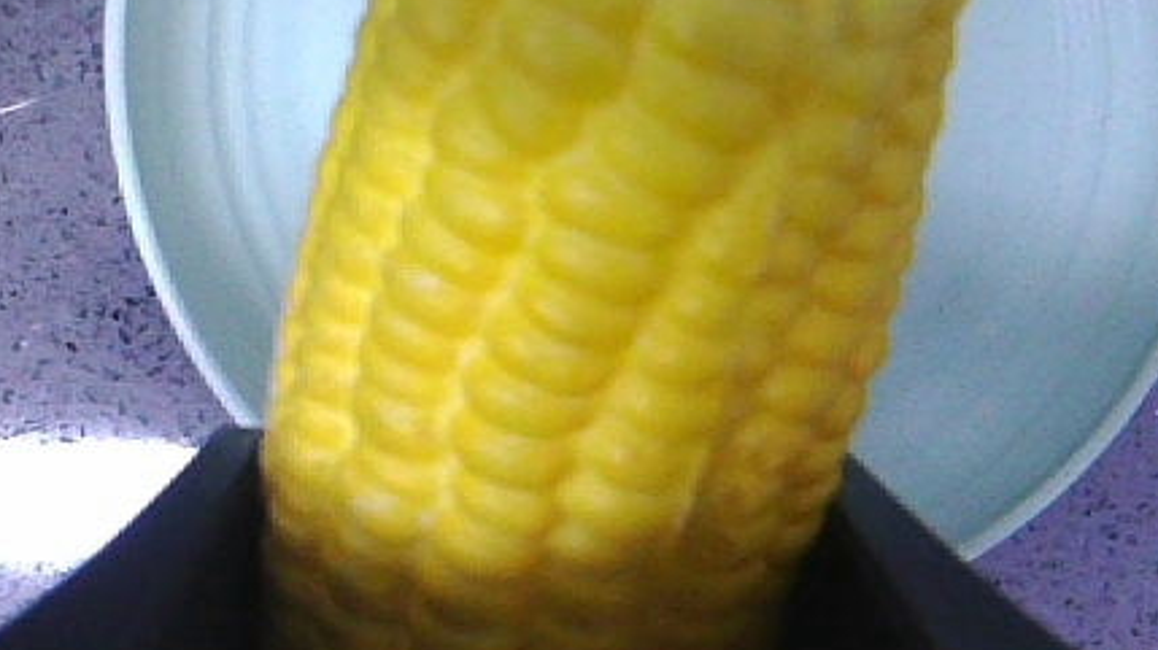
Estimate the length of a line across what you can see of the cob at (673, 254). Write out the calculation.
Physical size ≈ 4.3 cm
Endpoints: (320, 178), (892, 301)
Size in the image = √((892 − 320)² + (301 − 178)²) = 585 px
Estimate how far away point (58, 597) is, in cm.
8.7
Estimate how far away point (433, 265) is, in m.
0.091
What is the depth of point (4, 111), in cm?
24.5
